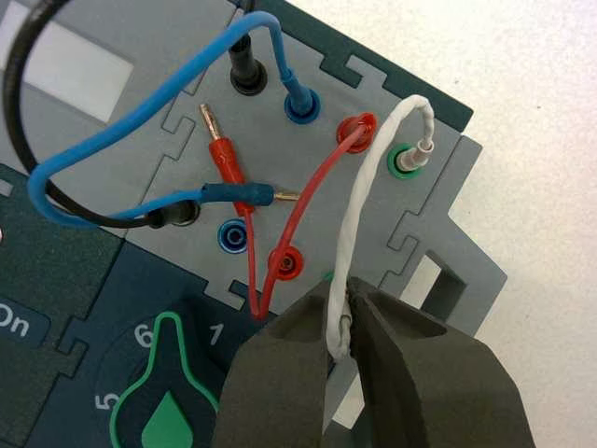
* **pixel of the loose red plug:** (222, 150)
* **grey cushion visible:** No.
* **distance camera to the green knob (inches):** 5.6
